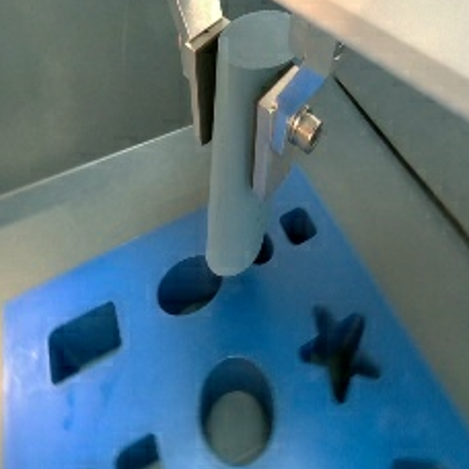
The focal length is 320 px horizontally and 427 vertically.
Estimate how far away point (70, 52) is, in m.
0.301
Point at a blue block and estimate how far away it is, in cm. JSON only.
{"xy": [114, 371], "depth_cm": 18.7}
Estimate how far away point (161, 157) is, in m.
0.348
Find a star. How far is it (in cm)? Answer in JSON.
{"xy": [336, 344], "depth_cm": 20.7}
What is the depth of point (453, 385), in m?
0.224
